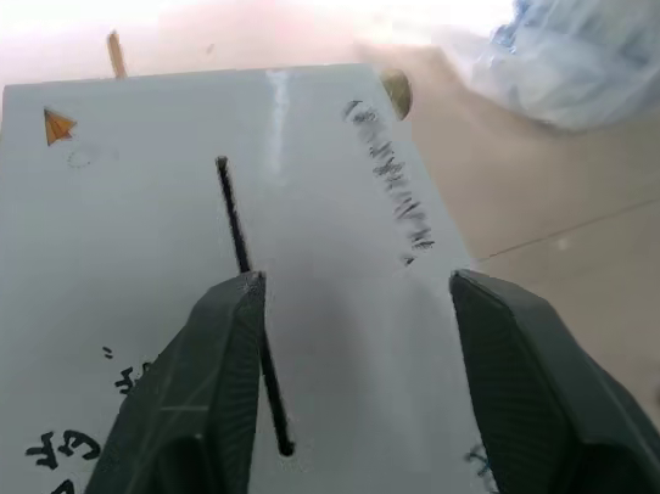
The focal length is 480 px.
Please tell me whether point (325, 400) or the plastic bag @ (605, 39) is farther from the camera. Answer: Farther: the plastic bag @ (605, 39)
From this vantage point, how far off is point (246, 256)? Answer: It's 12.4 cm away.
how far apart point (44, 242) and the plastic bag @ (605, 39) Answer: Approximately 39.7 cm.
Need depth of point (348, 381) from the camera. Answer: Close to 10.9 cm.
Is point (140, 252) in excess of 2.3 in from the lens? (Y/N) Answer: Y.
